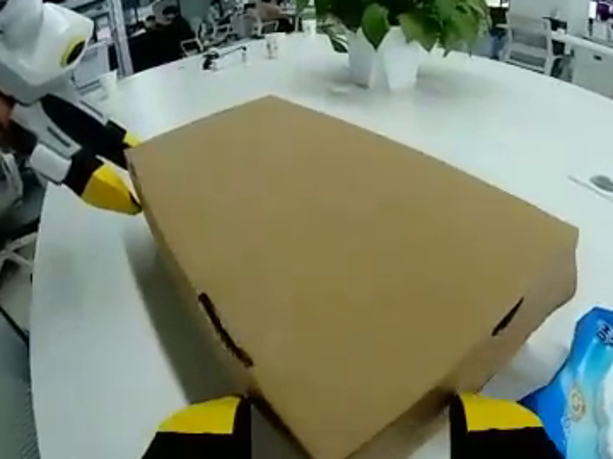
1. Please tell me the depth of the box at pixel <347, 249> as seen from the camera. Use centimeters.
14 cm.
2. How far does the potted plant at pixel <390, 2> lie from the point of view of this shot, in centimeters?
51 cm.
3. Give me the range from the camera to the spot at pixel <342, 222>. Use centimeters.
16 cm.
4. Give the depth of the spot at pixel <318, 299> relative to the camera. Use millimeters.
123 mm.
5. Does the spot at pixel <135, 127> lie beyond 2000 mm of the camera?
Nope.
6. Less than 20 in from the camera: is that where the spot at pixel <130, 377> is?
Yep.
